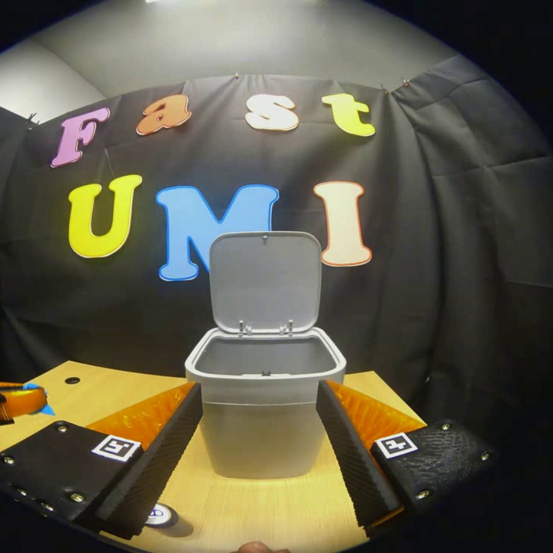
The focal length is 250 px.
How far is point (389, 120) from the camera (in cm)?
64.1
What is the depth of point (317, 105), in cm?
63.7
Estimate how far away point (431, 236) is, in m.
0.660
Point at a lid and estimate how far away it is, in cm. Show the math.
Position in the image: (265, 280)
Opposite edges: (210, 282), (321, 282)
Span in the image = 321 - 210 = 111 px
True span: about 19.8 cm
Distance = focal length * true span / span in the image = 250 * 19.8 / 111 = 44.6 cm
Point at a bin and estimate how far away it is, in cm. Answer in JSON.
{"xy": [260, 430], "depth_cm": 25.7}
